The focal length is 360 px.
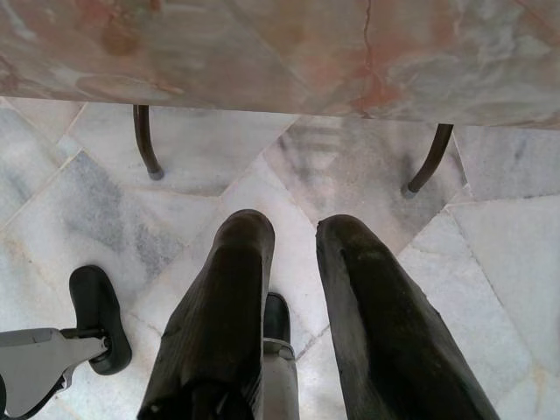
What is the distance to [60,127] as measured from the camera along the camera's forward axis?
661 mm

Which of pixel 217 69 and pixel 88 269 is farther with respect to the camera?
pixel 88 269

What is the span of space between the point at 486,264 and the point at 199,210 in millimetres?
558

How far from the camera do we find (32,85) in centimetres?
36.4

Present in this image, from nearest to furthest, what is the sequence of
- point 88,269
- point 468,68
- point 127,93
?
point 468,68
point 127,93
point 88,269

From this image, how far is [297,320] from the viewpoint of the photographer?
65.6 centimetres

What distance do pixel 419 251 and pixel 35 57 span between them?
2.101 ft

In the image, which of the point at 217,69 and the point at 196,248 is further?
the point at 196,248

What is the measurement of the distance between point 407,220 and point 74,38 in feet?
1.931

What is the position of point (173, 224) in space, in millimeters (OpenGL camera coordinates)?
(-195, -31, -656)

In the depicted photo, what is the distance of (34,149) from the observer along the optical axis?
2.160 ft

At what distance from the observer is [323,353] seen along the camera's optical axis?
2.152 feet

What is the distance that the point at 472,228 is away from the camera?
676 millimetres

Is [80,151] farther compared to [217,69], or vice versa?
[80,151]

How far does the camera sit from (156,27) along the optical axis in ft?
0.844

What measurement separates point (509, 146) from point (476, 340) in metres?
0.381

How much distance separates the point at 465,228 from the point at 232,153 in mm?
468

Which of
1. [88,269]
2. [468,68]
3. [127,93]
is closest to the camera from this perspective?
[468,68]

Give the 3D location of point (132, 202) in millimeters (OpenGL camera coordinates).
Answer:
(-271, 10, -656)

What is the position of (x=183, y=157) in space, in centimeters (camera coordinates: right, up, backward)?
(-17.8, 9.5, -66.1)

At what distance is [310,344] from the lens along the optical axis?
25.81 inches

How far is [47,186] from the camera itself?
25.78 inches

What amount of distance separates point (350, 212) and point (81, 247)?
1.654ft
